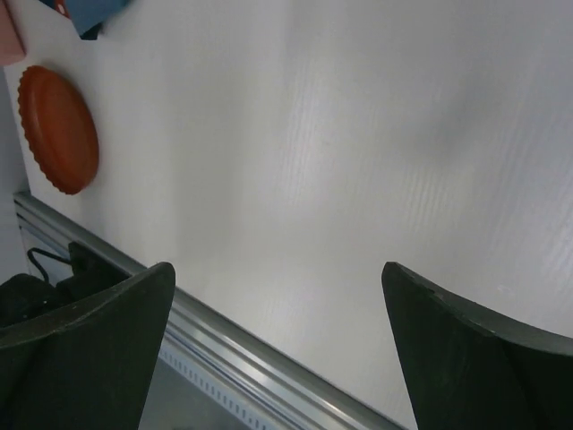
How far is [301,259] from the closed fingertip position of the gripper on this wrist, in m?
0.175

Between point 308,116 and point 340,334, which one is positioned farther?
point 340,334

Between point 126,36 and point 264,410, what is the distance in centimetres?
45.3

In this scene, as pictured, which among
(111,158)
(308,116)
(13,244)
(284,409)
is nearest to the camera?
(308,116)

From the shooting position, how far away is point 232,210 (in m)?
0.351

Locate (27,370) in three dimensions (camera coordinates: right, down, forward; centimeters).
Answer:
(-4.7, 2.8, 6.3)

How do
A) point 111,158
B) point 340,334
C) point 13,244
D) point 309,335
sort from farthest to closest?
point 13,244 > point 111,158 > point 309,335 > point 340,334

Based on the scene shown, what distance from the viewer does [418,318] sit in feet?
0.366

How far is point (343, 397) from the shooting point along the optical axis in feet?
1.186

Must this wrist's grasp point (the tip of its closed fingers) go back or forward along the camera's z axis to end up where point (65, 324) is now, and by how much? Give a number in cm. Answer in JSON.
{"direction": "back", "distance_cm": 6.9}

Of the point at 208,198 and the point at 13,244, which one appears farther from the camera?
the point at 13,244

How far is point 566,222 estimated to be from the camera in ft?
0.666

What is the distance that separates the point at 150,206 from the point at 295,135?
0.756ft

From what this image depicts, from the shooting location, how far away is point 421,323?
10.9 centimetres

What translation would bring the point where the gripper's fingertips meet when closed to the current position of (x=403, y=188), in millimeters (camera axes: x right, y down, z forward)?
(87, -41, 99)

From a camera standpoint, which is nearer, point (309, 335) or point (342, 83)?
point (342, 83)

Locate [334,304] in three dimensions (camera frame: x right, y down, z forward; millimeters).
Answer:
(44, 79, 320)

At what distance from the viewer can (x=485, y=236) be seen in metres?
0.229

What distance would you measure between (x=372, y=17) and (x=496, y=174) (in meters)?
0.126

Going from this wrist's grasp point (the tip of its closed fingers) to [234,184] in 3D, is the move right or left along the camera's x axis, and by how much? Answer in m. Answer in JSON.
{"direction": "left", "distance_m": 0.046}

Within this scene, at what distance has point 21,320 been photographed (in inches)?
16.79

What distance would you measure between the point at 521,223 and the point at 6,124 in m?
0.770

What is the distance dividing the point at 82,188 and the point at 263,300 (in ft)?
1.021

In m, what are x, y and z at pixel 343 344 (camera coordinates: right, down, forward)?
(0.054, 0.119, 0.331)

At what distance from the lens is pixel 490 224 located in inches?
8.87

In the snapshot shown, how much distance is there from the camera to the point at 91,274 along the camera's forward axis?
1.717 feet

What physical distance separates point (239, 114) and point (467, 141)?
0.184m
